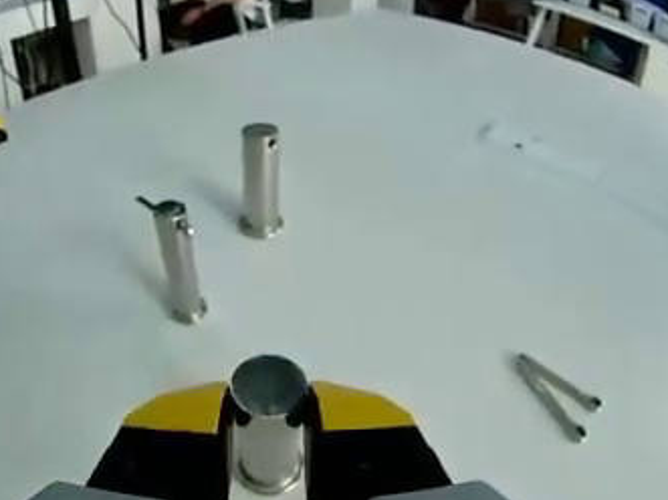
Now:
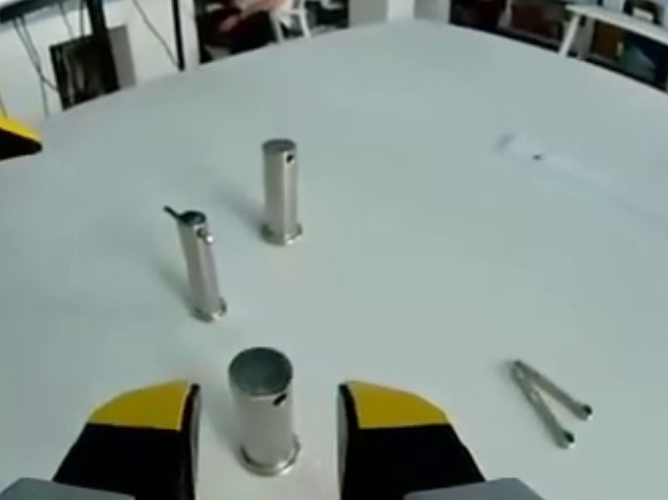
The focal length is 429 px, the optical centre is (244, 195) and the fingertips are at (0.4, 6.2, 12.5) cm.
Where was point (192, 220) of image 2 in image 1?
[170, 211]
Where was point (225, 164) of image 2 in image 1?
[196, 154]
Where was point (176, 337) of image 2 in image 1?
[155, 341]
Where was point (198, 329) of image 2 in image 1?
[177, 332]
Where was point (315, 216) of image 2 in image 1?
[295, 207]
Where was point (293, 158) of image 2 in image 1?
[275, 143]
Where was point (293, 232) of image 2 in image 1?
[274, 225]
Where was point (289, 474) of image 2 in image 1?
[292, 491]
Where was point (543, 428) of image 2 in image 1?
[553, 423]
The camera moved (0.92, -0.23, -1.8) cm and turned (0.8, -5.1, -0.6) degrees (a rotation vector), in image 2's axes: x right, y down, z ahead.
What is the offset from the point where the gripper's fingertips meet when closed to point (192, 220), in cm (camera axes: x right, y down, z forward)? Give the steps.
Same point in image 1: (170, 211)
Lens distortion: small
Corrected for the turn = (170, 211) rotated by (-0.8, 5.1, 0.6) degrees = (209, 216)
Shift in x = 209 - 192 = 17 px
Pixels from centre = 209 - 244 = -35 px
Depth = (focal length · move right - pixels from centre · move ahead) / shift = (429 · 0.92 - (-35) · (-1.8)) / 17 = (394.68 - 63) / 17 = 331.68 / 17 = 19.5 cm
Right of the camera = (x - centre x) · depth / focal length = (192 - 244) · 19.5 / 429 = -2.4 cm
Down from the camera = (y - centre y) · depth / focal length = (220 - 195) · 19.5 / 429 = 1.1 cm
Offset = (right, down, depth) - fingertips = (-2.4, 1.1, 19.5) - (0.4, 6.2, 12.5) = (-2.8, -5.1, 7.0) cm
Between the fingers? no
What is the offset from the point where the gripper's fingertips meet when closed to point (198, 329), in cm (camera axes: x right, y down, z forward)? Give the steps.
Same point in image 1: (177, 332)
Lens distortion: small
Corrected for the turn = (177, 332) rotated by (-0.8, 5.1, 0.6) degrees = (214, 337)
Shift in x = 214 - 198 = 16 px
Pixels from centre = 214 - 244 = -30 px
Depth = (focal length · move right - pixels from centre · move ahead) / shift = (429 · 0.92 - (-30) · (-1.8)) / 16 = (394.68 - 54) / 16 = 340.68 / 16 = 21.3 cm
Right of the camera ≈ -2.4 cm
Down from the camera ≈ 6.9 cm
Offset = (right, down, depth) - fingertips = (-2.4, 6.9, 21.3) - (0.4, 6.2, 12.5) = (-2.8, 0.7, 8.8) cm
Between the fingers? no
